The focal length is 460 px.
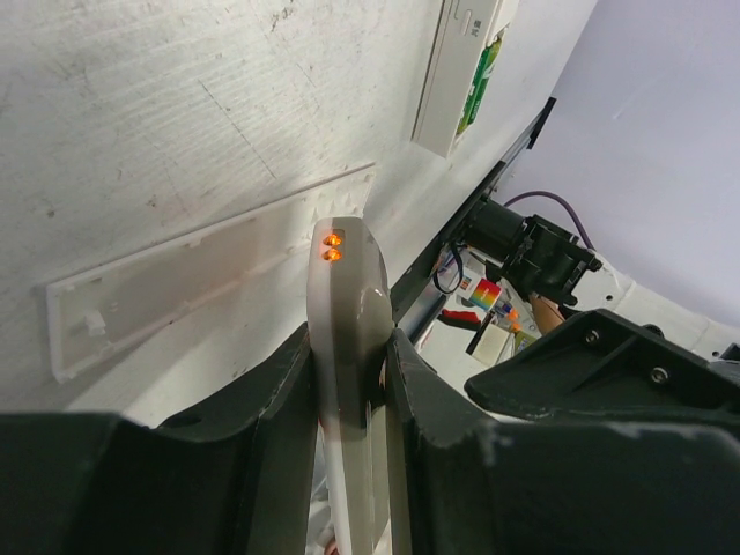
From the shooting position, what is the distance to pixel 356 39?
0.141 meters

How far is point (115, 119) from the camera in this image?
0.276 feet

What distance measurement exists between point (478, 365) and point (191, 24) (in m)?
2.888

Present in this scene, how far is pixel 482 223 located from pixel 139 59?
19.15 inches

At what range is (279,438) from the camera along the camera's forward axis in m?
0.083

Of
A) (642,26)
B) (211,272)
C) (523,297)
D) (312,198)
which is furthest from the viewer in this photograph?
(642,26)

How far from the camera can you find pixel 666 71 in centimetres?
61.3

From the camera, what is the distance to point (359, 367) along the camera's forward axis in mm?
121

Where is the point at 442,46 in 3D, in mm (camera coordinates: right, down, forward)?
(32, -101, 193)

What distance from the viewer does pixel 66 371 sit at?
108 millimetres

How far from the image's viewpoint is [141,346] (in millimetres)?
129

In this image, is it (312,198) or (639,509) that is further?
(312,198)

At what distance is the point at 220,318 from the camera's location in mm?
161

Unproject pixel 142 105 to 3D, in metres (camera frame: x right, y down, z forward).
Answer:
(-0.044, -0.034, 0.088)

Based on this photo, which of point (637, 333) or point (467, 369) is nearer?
point (637, 333)

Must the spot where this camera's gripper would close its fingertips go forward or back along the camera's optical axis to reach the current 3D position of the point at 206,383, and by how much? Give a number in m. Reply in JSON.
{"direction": "forward", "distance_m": 0.030}

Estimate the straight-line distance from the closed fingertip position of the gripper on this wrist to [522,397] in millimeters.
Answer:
66

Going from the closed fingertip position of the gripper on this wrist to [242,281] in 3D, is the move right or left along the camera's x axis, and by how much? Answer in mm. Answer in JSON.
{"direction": "left", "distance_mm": 39}

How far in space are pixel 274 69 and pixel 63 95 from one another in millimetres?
55

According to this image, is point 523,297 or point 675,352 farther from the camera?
point 523,297

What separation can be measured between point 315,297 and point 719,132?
74.4cm

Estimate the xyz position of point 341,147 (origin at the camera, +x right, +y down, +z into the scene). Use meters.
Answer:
(-0.010, -0.051, 0.172)

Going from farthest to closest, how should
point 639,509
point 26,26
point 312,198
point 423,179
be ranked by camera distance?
point 423,179
point 312,198
point 26,26
point 639,509

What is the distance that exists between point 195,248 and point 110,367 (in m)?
0.039

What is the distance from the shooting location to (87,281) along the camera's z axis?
0.096 metres

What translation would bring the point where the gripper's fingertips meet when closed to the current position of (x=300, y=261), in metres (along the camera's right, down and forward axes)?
(-0.024, -0.026, 0.046)

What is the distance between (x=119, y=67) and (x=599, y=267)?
0.491m
